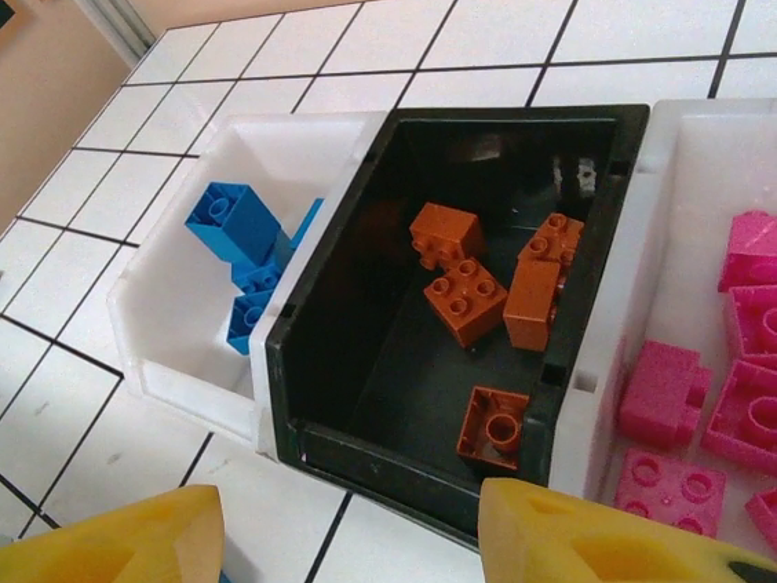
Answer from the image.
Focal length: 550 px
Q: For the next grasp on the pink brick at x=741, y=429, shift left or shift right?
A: right
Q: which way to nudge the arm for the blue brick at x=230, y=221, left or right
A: left
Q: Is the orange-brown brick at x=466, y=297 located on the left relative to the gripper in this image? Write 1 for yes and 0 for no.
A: 0
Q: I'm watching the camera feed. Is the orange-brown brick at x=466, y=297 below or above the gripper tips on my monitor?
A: above
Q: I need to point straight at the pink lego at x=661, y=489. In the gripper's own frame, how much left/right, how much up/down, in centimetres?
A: right: 11.5 / down: 7.2
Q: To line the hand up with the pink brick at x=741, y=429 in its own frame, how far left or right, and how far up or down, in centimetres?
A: right: 14.4 / down: 5.3
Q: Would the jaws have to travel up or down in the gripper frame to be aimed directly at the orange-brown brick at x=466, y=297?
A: down
